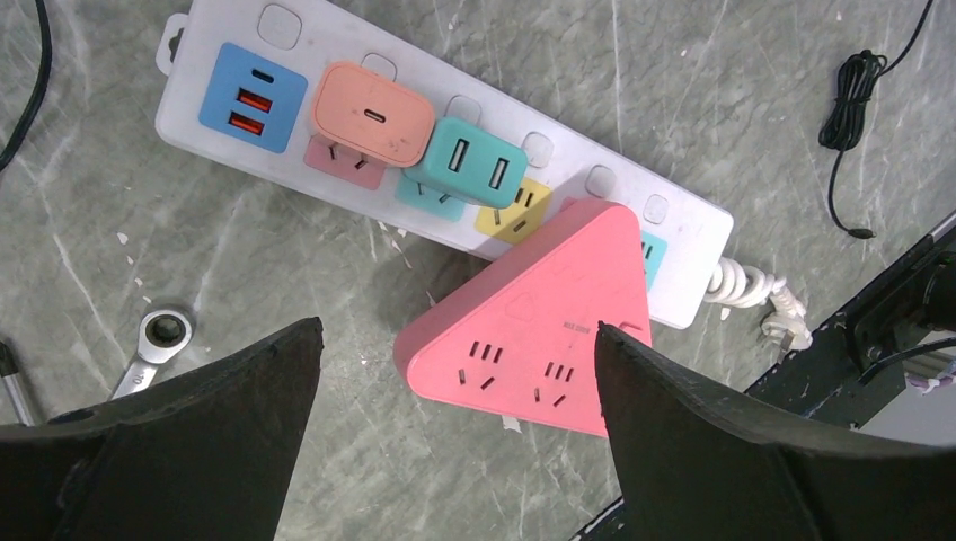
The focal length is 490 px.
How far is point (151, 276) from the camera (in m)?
0.225
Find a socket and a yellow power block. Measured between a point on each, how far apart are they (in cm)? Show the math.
Socket: pixel (496, 349), depth ≈ 22.7 cm
Yellow power block: pixel (512, 222), depth ≈ 24.8 cm
Difference in the image plane ≈ 6.2 cm
Depth difference = 24.8 − 22.7 = 2.1 cm
Total distance = √(difference in the image plane² + depth difference²) = √(6.2² + 2.1²) = 6.5 cm
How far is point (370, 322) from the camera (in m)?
0.265
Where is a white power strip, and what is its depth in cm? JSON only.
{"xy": [303, 34], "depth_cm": 19.8}
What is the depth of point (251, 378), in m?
0.103
